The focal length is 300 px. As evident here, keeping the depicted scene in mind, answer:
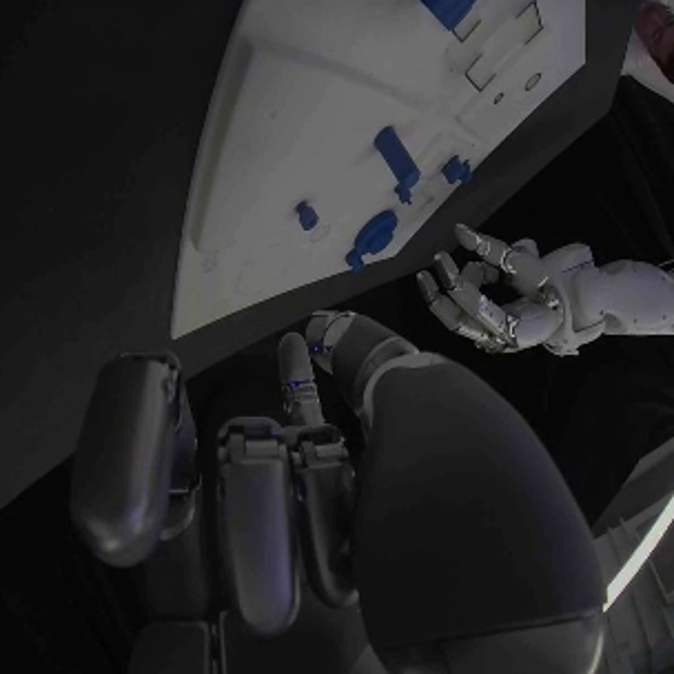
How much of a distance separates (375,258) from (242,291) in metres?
0.251

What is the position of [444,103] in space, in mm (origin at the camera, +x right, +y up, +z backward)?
(86, 165, -222)

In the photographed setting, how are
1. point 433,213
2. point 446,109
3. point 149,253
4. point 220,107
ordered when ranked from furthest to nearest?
point 433,213
point 446,109
point 149,253
point 220,107

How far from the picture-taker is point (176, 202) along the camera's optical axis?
0.517 ft

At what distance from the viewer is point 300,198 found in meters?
0.202

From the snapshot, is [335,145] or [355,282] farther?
[355,282]

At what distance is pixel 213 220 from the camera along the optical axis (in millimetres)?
162

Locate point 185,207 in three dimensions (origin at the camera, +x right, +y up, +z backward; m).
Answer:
(-0.091, 0.064, -0.165)

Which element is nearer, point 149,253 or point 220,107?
point 220,107

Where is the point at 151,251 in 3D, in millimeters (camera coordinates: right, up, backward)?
(-117, 46, -169)

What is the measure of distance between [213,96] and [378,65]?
97mm

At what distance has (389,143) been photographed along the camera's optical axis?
0.637ft

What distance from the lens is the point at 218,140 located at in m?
0.130

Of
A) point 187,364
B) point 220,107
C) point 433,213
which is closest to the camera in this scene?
point 220,107

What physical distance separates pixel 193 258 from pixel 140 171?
0.237 ft

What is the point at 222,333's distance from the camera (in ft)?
1.076

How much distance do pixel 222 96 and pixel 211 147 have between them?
0.022m

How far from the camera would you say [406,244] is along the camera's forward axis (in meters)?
0.512

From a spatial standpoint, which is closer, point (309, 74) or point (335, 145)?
point (309, 74)

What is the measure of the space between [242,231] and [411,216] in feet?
0.932

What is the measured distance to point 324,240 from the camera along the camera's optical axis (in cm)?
30.8

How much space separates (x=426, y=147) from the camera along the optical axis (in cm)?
26.7

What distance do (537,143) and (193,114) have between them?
562mm
